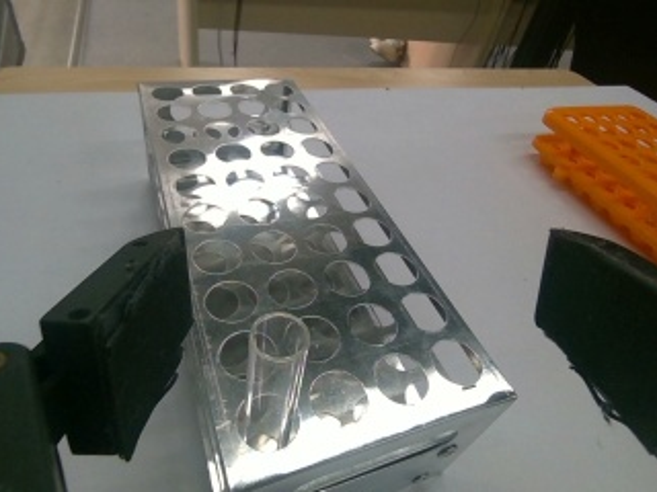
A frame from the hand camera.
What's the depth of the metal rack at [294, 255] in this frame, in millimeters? 185 millimeters
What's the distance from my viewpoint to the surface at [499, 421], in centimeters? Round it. 23 centimeters
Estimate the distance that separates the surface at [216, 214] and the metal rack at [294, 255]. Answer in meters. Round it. 0.04 meters
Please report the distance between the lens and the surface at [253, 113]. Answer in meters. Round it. 0.26 meters
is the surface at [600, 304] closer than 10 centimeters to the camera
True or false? True
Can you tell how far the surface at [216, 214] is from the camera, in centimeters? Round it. 19 centimeters
